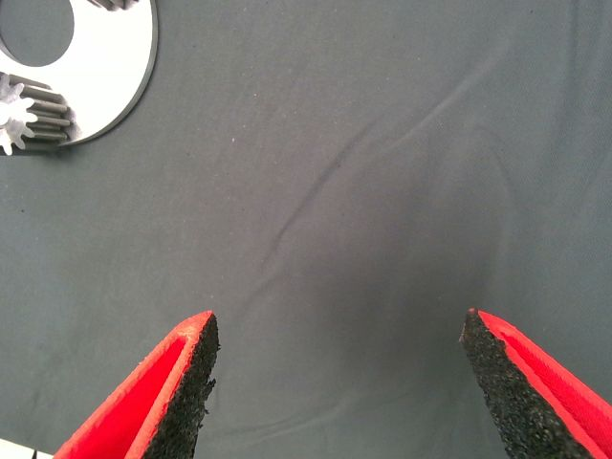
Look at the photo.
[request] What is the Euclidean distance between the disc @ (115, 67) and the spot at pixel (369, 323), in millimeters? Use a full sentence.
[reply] The distance of the disc @ (115, 67) from the spot at pixel (369, 323) is about 213 mm.
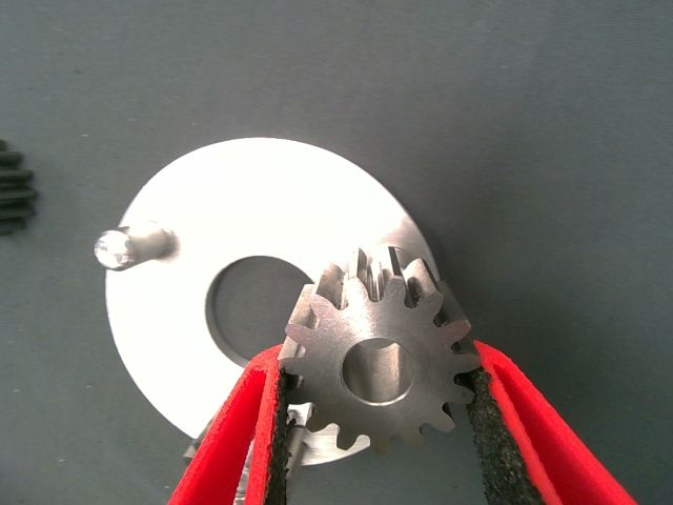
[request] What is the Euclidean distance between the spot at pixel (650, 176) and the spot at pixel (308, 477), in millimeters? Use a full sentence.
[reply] The distance of the spot at pixel (650, 176) from the spot at pixel (308, 477) is about 178 mm.
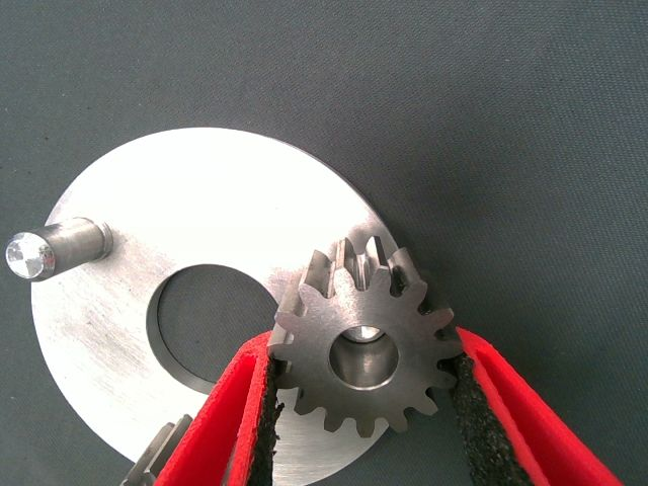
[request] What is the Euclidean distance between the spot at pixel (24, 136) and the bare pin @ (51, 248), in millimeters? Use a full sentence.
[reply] The distance of the spot at pixel (24, 136) from the bare pin @ (51, 248) is about 52 mm.
